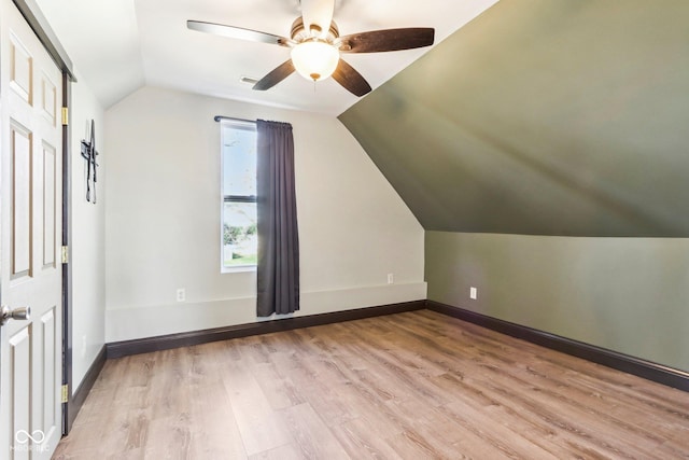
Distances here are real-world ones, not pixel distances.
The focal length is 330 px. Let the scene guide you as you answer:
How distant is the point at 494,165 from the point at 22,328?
3.21 m

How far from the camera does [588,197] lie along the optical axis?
2.58 m

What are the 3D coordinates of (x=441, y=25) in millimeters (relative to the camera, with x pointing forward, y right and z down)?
(2080, 620, -1302)

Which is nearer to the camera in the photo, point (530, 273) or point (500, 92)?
point (500, 92)

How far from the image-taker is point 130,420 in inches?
78.1

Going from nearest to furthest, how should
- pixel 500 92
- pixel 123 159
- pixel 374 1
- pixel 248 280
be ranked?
pixel 374 1, pixel 500 92, pixel 123 159, pixel 248 280

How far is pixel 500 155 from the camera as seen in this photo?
2785mm

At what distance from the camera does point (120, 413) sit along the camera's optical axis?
6.75 feet

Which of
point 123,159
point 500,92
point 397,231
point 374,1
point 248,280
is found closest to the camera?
point 374,1

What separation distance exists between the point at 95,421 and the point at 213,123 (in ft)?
8.56

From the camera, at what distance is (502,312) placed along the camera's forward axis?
3.64 m

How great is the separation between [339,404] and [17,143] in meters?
2.13

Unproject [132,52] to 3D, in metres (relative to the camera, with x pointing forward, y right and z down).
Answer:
(2.31, -1.49, -1.25)

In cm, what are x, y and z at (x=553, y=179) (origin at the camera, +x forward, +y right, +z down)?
(265, 170, -41)

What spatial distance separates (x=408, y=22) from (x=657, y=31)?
1257 millimetres

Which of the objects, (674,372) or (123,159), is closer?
(674,372)

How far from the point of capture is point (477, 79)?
2.35 metres

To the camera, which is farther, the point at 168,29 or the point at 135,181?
the point at 135,181

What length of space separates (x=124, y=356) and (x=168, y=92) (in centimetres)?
245

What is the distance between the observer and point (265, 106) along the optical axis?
139 inches

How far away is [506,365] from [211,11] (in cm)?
339

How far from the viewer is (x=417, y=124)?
10.3ft

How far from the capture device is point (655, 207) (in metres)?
2.31
